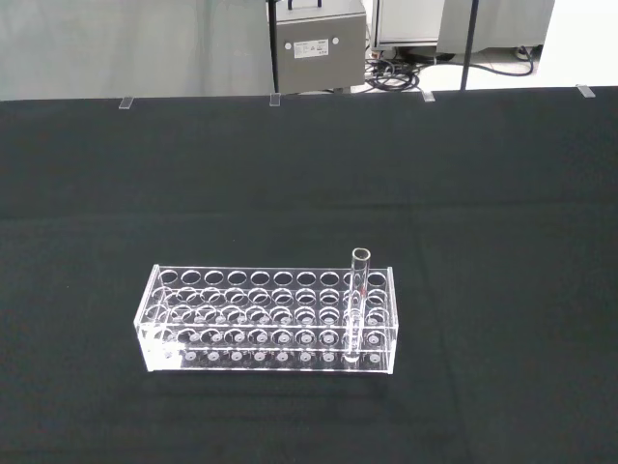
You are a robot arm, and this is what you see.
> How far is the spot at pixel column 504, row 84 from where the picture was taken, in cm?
239.1 cm
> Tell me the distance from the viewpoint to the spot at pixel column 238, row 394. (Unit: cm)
57.9 cm
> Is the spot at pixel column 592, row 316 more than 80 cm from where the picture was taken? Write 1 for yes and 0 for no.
0
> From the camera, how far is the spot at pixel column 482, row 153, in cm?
90.6 cm
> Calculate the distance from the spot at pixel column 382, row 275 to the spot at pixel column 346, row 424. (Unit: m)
0.150 m
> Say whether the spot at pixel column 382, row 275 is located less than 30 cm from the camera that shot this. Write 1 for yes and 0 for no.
0
